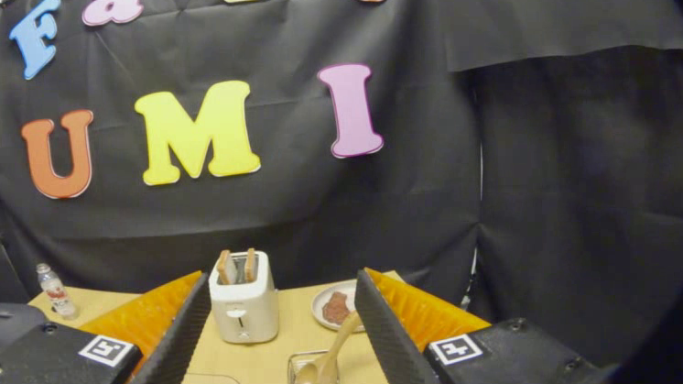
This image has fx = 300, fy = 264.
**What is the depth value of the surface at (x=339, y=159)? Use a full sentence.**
In this image, the depth of the surface at (x=339, y=159) is roughly 87.3 centimetres.

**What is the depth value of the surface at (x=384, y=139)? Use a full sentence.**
In this image, the depth of the surface at (x=384, y=139) is roughly 92.0 centimetres.

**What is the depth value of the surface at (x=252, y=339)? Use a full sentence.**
In this image, the depth of the surface at (x=252, y=339) is roughly 51.3 centimetres.

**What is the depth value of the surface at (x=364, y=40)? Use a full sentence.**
In this image, the depth of the surface at (x=364, y=40) is roughly 85.7 centimetres.

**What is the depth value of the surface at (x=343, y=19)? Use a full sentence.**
In this image, the depth of the surface at (x=343, y=19) is roughly 84.0 centimetres.

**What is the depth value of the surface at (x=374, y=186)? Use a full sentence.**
In this image, the depth of the surface at (x=374, y=186) is roughly 92.5 centimetres.

